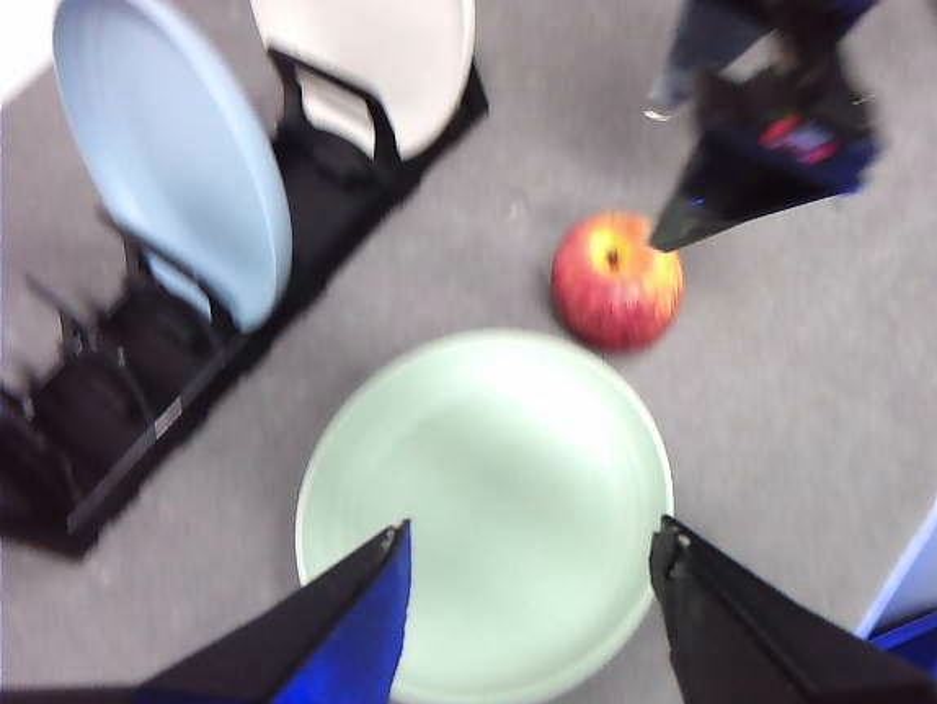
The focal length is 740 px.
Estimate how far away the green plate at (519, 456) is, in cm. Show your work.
Physical size ≈ 19.9 cm
Edges: (379, 374), (605, 660)
Size in the image = sqrt((605 - 379)^2 + (660 - 374)^2) = 365 px
Distance from the camera = focal length * physical size / size in the image = 740 * 19.9 / 365 = 40.3 cm
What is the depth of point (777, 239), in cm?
44.1
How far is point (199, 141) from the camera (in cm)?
43.3
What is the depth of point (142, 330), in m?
0.498
